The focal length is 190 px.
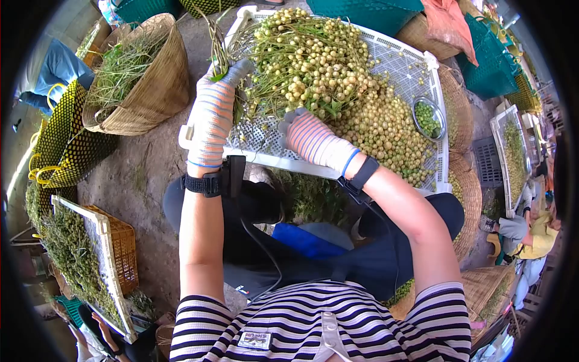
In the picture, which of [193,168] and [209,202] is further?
[209,202]

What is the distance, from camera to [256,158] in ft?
1.419

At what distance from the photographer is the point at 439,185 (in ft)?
1.533

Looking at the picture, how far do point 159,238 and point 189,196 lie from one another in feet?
2.453

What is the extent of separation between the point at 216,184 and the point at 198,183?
0.082 ft

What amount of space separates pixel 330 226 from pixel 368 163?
1.074 ft

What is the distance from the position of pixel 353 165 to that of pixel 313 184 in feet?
1.382

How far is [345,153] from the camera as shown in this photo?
1.066 feet

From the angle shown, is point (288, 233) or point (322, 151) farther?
point (288, 233)

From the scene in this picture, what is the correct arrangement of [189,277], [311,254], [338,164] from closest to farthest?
[189,277], [338,164], [311,254]

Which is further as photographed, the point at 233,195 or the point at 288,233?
the point at 288,233

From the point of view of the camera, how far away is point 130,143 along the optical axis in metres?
0.794

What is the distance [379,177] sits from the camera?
11.14 inches

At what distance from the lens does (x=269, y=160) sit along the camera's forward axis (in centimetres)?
42.0

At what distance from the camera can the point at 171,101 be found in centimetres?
64.5

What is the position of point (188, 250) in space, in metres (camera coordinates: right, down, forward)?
(-0.150, 0.111, 0.240)

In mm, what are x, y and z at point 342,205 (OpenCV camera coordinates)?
(231, 116, 738)

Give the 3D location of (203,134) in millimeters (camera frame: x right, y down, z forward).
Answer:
(-104, -54, 213)

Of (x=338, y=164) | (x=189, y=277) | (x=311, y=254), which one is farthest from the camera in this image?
(x=311, y=254)

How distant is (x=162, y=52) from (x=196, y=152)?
544 mm

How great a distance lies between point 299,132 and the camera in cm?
34.2

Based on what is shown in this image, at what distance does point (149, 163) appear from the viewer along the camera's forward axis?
791 millimetres

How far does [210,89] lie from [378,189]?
0.971ft
